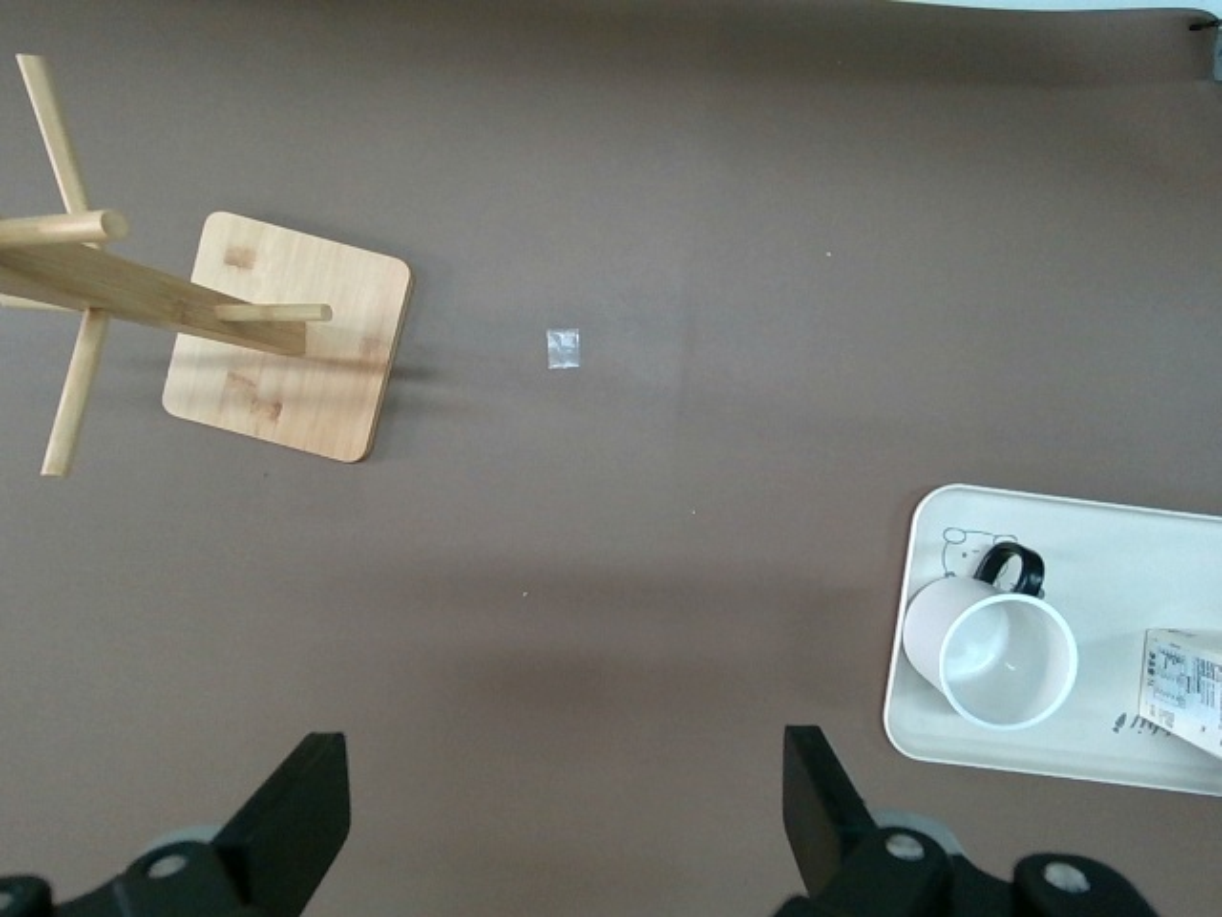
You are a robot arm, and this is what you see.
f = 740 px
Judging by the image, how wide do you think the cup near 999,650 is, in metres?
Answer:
0.093m
